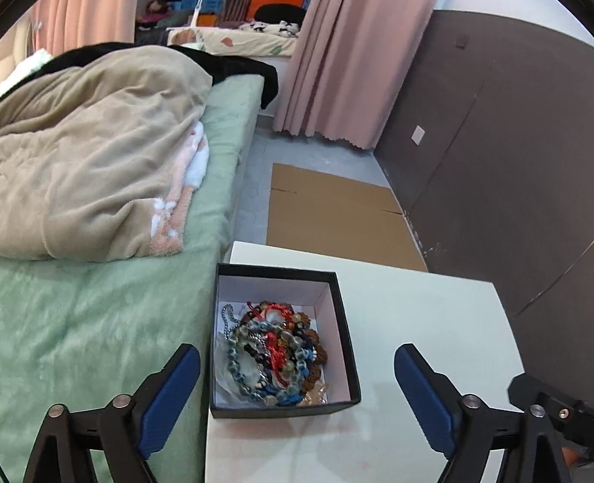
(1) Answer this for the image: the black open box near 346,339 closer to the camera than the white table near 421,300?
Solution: Yes
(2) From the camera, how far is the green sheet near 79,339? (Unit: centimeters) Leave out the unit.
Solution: 17.7
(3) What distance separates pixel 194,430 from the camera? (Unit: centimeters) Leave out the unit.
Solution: 16.0
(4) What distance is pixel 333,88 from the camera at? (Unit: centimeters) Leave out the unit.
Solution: 135.5
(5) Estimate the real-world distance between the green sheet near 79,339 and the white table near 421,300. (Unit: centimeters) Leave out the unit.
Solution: 40.2
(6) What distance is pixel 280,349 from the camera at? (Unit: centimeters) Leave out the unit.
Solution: 18.7
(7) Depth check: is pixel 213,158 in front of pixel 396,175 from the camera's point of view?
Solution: Yes
